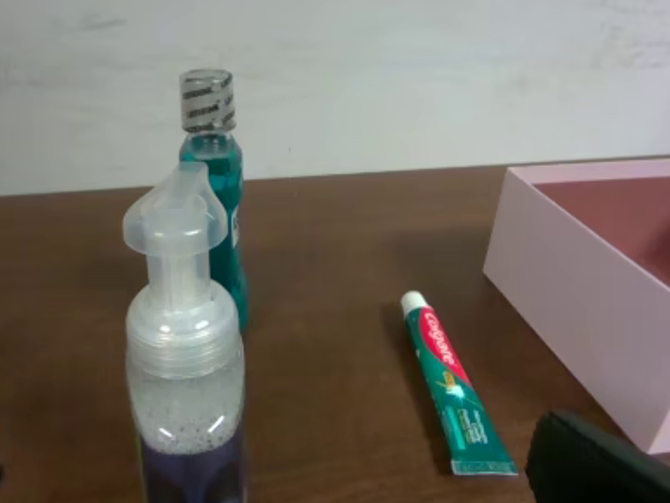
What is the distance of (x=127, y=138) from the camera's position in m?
0.573

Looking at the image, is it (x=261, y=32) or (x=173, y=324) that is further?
(x=261, y=32)

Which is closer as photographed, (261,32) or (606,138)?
(261,32)

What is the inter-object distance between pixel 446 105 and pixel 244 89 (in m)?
0.229

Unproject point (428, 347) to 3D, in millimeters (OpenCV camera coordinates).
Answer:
(57, 60, 364)

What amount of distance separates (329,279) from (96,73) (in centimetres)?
31.3

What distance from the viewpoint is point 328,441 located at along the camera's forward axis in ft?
1.042

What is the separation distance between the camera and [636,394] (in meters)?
0.338

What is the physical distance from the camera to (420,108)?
64.4cm

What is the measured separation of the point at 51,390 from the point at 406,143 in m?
0.467

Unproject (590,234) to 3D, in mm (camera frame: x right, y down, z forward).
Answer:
(156, -11, 368)

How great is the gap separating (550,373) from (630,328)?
0.198 ft

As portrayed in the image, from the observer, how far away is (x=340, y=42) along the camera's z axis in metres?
0.583

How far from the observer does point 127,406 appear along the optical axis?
326 millimetres

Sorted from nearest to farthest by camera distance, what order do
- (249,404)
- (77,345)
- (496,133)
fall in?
(249,404), (77,345), (496,133)

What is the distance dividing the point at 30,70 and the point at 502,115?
512mm

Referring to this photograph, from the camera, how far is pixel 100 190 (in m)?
0.580

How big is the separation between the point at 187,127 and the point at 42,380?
183mm

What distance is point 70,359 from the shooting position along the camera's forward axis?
1.166 ft

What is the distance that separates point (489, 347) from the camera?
1.305 ft

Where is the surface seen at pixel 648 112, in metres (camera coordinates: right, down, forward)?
(0.375, -0.169, 0.725)

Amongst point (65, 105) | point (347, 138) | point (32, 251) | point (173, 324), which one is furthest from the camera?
point (347, 138)

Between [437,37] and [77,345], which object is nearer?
[77,345]
